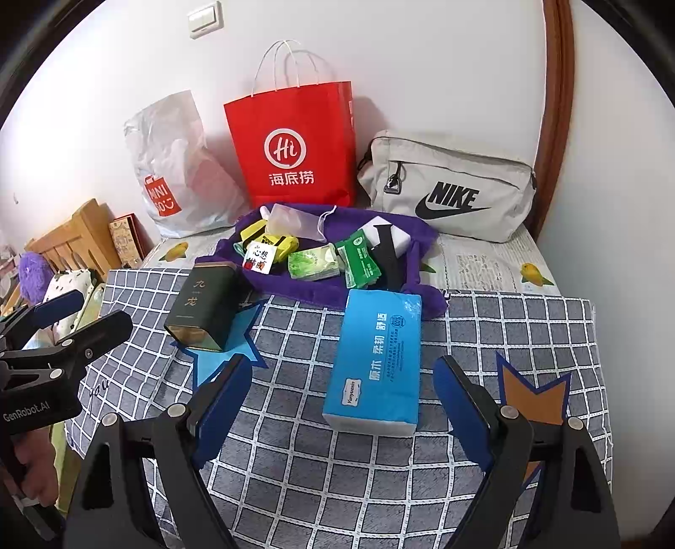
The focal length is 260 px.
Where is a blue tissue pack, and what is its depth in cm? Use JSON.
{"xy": [373, 387], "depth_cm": 22.5}
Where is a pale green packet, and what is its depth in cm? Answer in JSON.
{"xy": [315, 264], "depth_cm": 39.1}
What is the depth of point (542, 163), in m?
0.454
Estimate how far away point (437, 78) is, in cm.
39.5
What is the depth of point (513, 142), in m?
0.462
